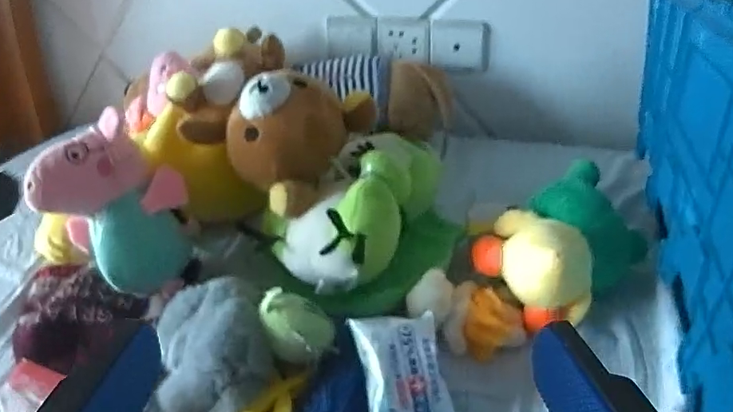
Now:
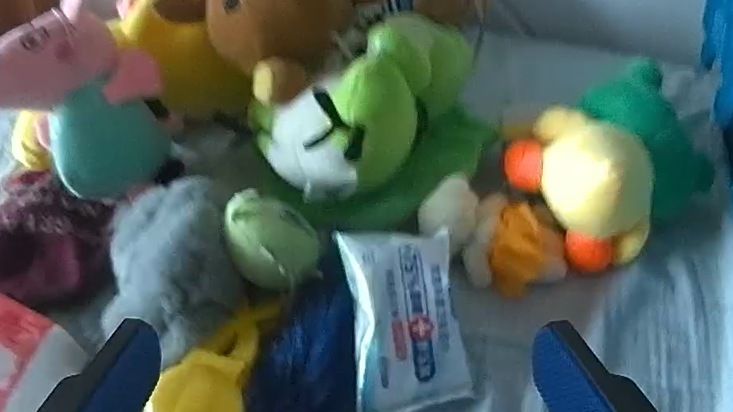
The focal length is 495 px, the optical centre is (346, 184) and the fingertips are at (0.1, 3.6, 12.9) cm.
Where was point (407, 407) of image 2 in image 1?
out of view
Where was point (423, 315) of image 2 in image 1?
[419, 375]
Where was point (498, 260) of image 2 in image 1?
[472, 332]
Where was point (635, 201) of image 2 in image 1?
[578, 278]
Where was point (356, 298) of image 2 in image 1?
[367, 366]
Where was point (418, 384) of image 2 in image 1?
out of view
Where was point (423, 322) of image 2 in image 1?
[419, 381]
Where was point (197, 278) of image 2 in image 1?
[243, 357]
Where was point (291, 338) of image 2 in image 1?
[319, 400]
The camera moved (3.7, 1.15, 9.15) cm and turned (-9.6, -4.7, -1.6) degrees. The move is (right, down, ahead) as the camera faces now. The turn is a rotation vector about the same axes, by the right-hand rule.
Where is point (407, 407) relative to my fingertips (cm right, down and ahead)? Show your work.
Match in image 1: out of view, so can't triangulate
Depth ≈ 25.5 cm
Right of the camera ≈ 3.4 cm
Down from the camera ≈ 12.5 cm
Offset = (right, down, depth) - fingertips = (3.4, 12.5, 25.5) - (0.1, 3.6, 12.9) = (3.3, 8.9, 12.6) cm
Between the fingers? no
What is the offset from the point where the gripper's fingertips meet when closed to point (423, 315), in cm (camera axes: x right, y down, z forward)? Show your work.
Match in image 1: (419, 375)
Lens distortion: too large to triangulate
Depth ≈ 26.9 cm
Right of the camera ≈ 4.3 cm
Down from the camera ≈ 7.3 cm
Offset = (right, down, depth) - fingertips = (4.3, 7.3, 26.9) - (0.1, 3.6, 12.9) = (4.2, 3.7, 14.0) cm
Between the fingers? no
